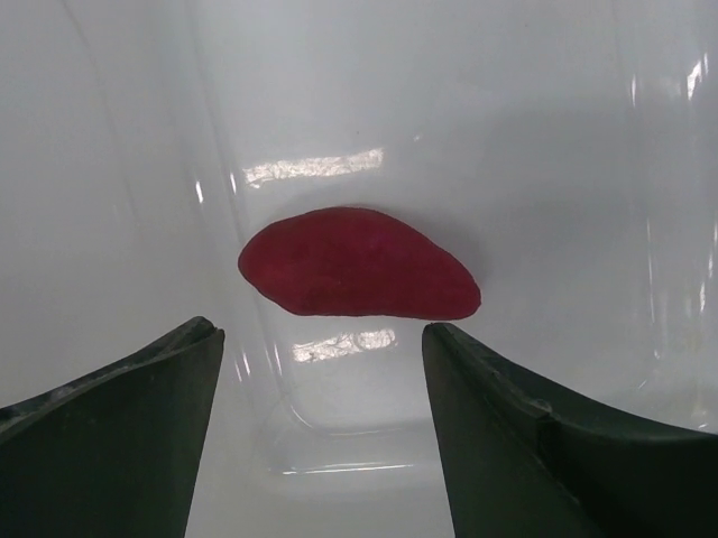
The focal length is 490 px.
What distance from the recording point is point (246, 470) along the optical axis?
0.950 feet

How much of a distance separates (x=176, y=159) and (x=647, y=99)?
0.760 ft

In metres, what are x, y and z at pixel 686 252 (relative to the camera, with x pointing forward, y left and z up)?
(0.239, -0.155, 0.008)

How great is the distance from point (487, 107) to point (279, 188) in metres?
0.110

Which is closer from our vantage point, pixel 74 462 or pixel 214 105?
pixel 74 462

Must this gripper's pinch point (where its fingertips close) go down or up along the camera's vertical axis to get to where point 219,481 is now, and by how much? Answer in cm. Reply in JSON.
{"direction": "down", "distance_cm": 11.4}

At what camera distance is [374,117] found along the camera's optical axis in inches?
9.42

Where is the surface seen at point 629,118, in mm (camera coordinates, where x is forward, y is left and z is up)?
(231, -126, 70)

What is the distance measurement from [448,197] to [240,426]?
0.177 meters

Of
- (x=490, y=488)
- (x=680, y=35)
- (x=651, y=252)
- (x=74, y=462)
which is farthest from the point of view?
(x=651, y=252)

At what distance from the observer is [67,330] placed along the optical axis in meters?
0.280

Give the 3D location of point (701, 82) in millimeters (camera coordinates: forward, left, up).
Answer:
(221, -151, 83)

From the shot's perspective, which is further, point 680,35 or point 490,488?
point 680,35

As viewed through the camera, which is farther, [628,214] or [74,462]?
[628,214]

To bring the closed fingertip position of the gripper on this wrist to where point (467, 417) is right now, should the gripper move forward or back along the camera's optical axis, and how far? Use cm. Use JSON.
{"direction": "back", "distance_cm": 4.3}

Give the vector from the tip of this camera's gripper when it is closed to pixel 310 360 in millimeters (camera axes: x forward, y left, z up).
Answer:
(122, 16, -34)

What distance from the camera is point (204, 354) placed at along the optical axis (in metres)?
0.129

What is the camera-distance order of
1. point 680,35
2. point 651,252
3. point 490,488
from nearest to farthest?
point 490,488 → point 680,35 → point 651,252

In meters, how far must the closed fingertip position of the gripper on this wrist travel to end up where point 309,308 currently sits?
0.081

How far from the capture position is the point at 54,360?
0.285m

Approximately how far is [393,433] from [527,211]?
141mm

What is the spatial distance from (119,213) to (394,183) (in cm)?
15.3

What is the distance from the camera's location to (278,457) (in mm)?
286

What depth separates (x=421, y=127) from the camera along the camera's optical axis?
0.783ft

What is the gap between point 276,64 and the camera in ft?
0.780

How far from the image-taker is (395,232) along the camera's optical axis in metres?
0.224

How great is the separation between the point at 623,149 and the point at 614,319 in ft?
0.275
